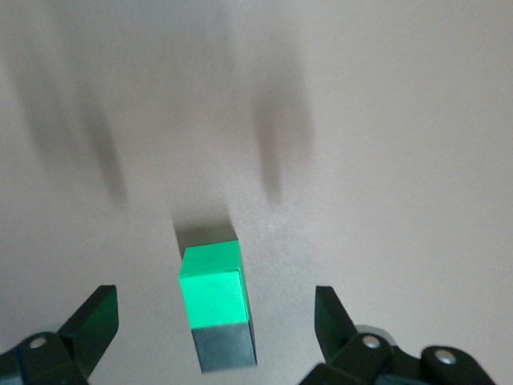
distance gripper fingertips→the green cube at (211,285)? around 1.3 cm
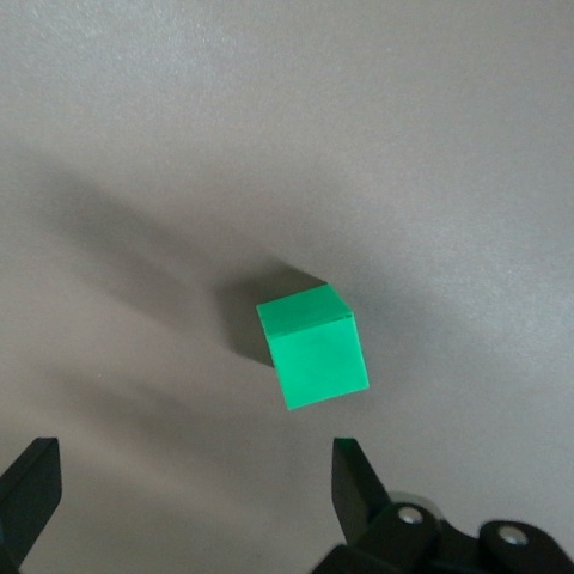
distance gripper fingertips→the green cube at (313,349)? around 5.9 cm
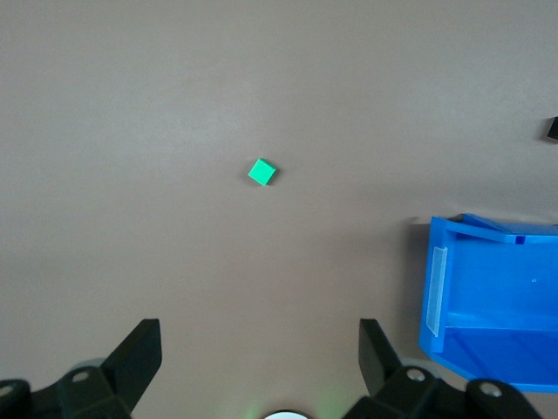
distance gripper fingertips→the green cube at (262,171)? around 42.5 cm
